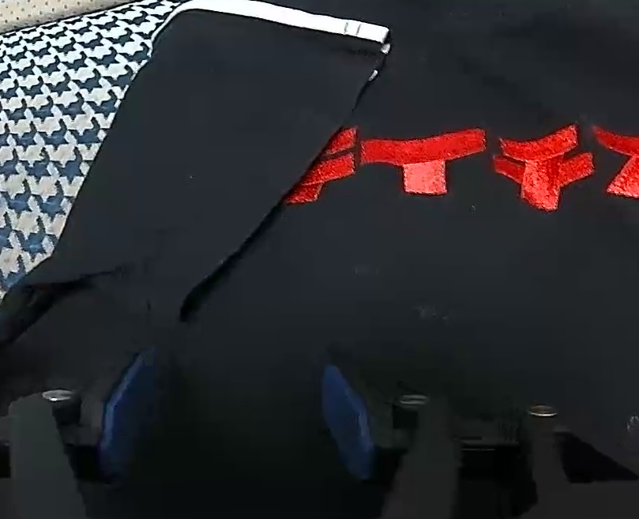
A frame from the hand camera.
> Find the distance between the black T-shirt near [506, 237] and the camera.
18.2 centimeters
> depth from camera for pixel [429, 193]
19.8 centimeters
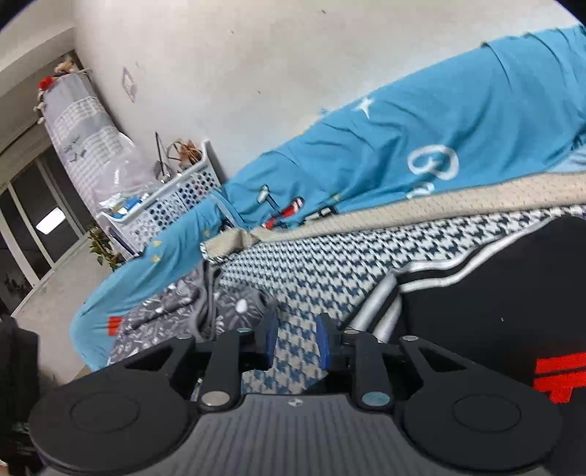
> Find the distance between the houndstooth bed cover near [314, 271] and the camera.
38.9 centimeters
> depth from camera for the black garment near [476, 314]
16.2 centimeters
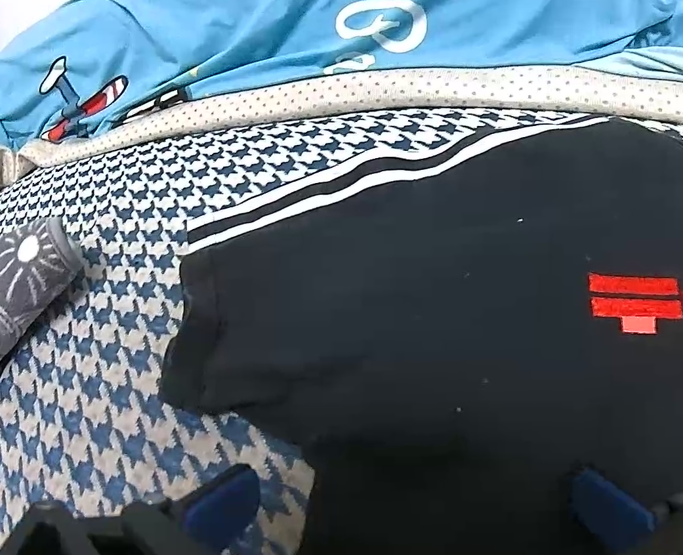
> Find the distance between the houndstooth bed cover near [79, 401] and the camera.
22.9 centimeters
> depth from camera for the black T-shirt near [473, 309]
19.0 centimeters
